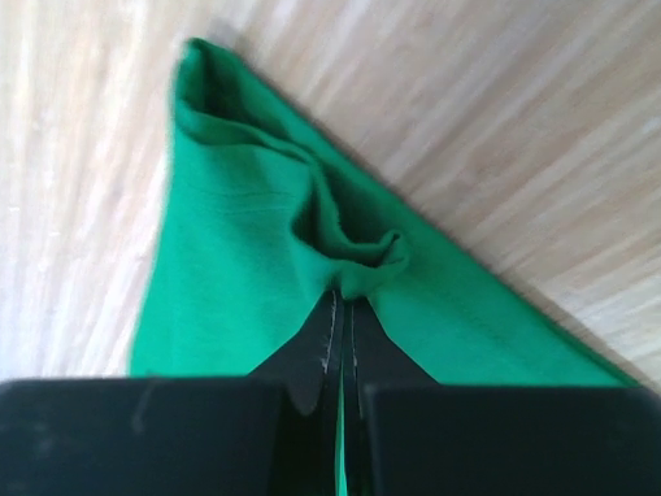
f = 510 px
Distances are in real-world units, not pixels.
The segment joining the spot at <627, 72> and the spot at <538, 283> has a length of 5.6 centimetres.
The picture puts the spot at <553, 255> at a depth of 12.4 centimetres.
Of the two, the spot at <627, 72> and the spot at <182, 208>, the farther is the spot at <182, 208>.
The spot at <627, 160> has a depth from the camera of 10.5 centimetres.
Of the spot at <353, 308> and the spot at <39, 74>, the camera is farther from the spot at <39, 74>.
The camera is separated from the spot at <538, 283> by 13.1 centimetres.
The real-world distance between the spot at <353, 308> and the spot at <553, 255> is approximately 5.2 centimetres.
